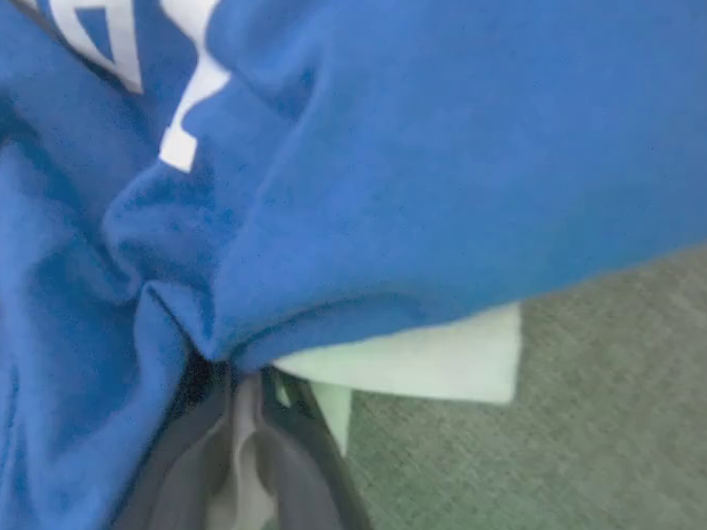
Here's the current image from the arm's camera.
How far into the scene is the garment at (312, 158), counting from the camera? 7.3cm.
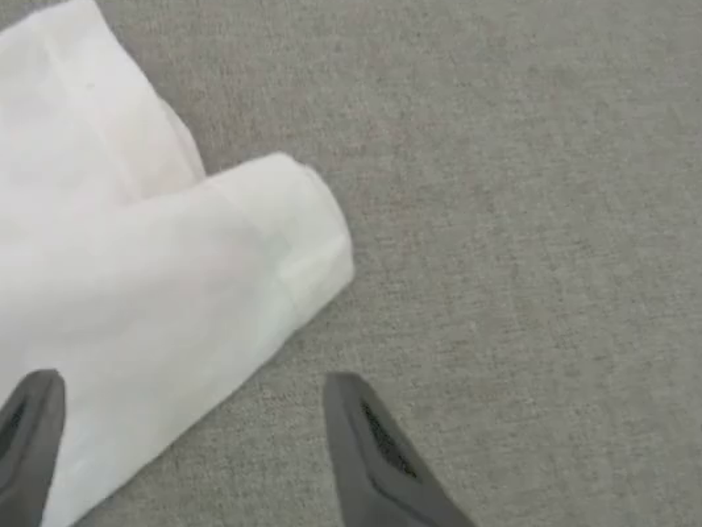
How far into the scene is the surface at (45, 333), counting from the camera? 13.1cm.
